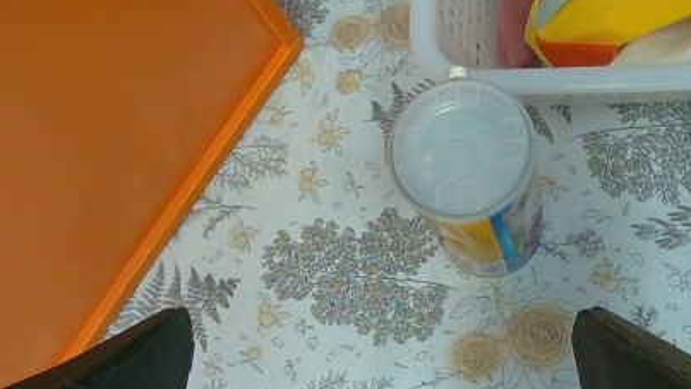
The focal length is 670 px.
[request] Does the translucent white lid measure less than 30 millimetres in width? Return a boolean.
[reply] False
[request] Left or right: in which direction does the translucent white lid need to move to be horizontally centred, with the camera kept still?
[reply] Left
